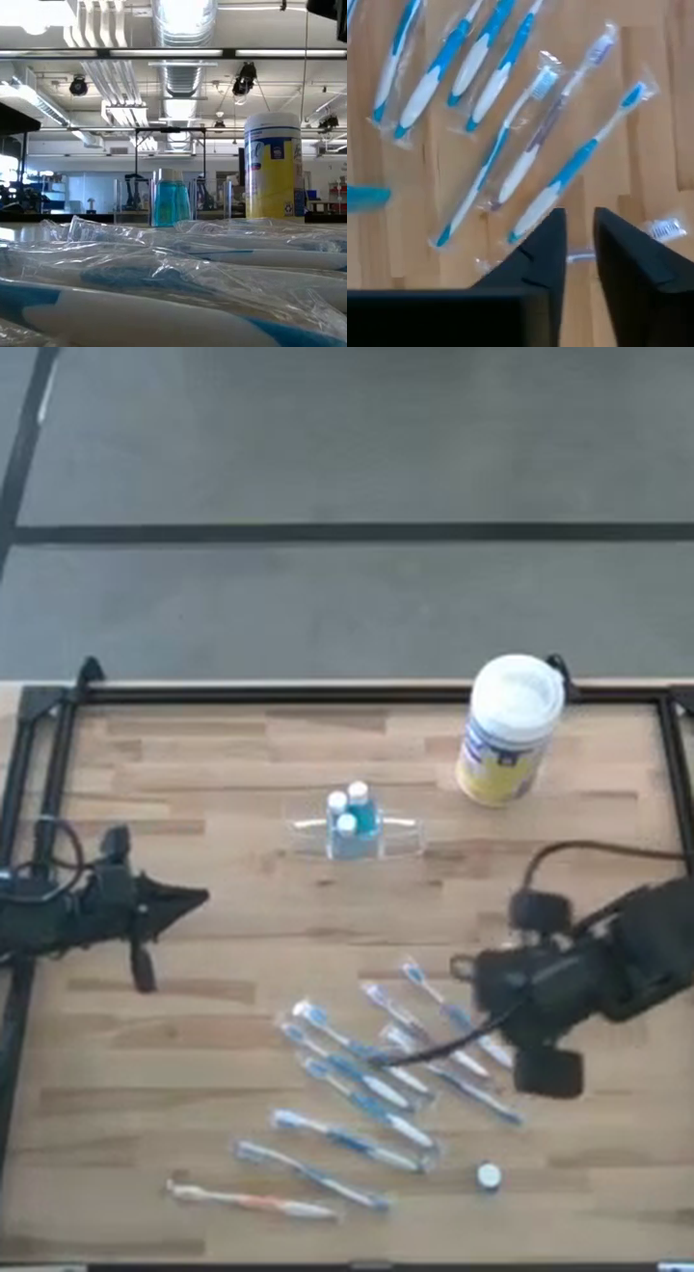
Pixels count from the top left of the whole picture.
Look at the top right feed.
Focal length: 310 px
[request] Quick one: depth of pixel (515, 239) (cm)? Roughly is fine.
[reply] about 29 cm
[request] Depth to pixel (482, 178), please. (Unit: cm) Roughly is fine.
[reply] about 28 cm
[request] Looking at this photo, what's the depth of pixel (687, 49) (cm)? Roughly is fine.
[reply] about 28 cm
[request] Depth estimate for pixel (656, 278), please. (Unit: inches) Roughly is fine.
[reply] about 2 in
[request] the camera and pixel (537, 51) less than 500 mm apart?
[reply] yep
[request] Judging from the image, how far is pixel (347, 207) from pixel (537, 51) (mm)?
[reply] about 200 mm
